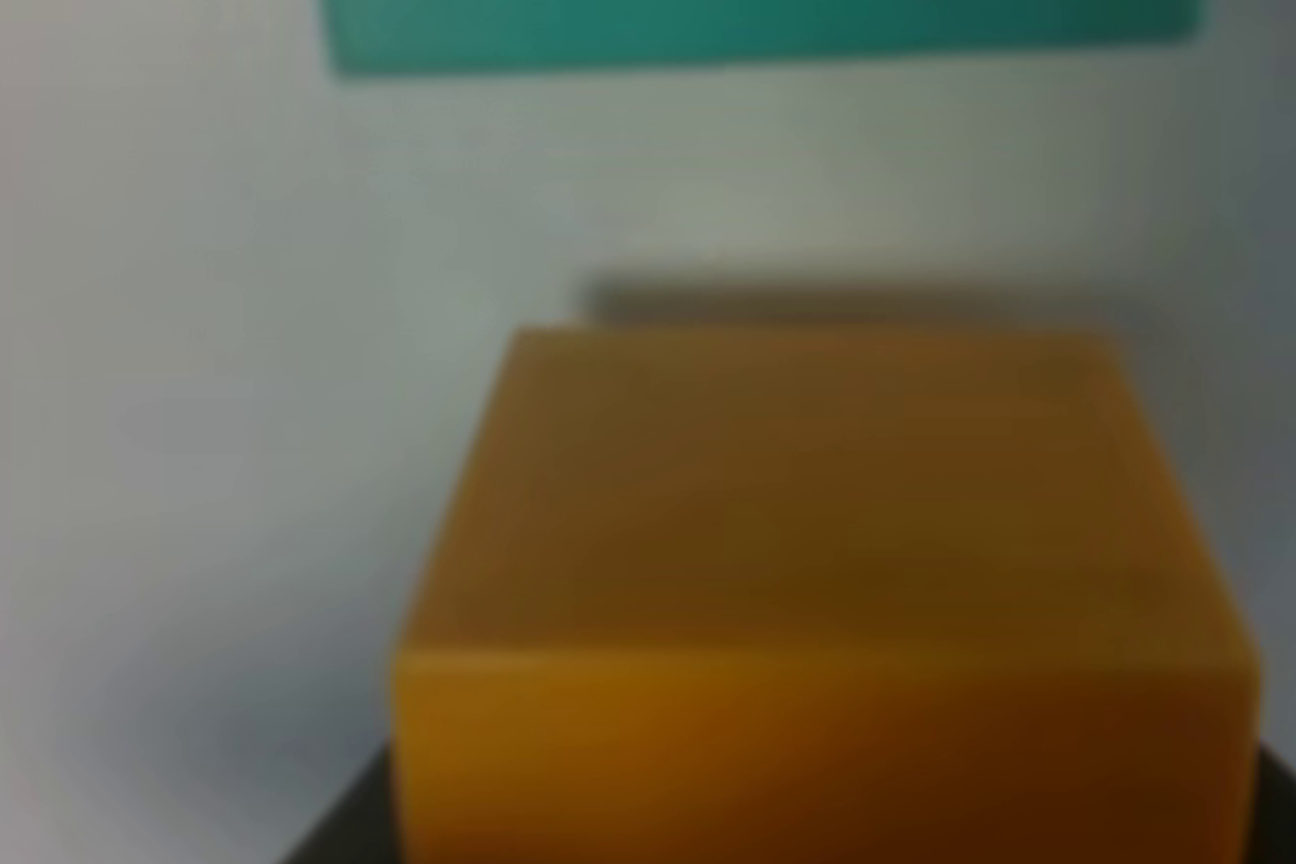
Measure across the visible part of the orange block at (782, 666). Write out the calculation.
True size ≈ 4.5 cm
Edges: (397, 666), (1255, 666)
Size in pixels = 1255 − 397 = 858 px
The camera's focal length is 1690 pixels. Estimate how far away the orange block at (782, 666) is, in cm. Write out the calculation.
Distance from the camera = focal length × true size ÷ size in pixels = 1690 × 4.5 ÷ 858 = 8.9 cm
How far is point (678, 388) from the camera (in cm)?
11.7
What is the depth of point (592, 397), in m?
0.116
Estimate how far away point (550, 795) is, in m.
0.091
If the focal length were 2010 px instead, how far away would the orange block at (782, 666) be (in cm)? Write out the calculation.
Distance from the camera = focal length × true size ÷ size in pixels = 2010 × 4.5 ÷ 858 = 10.5 cm
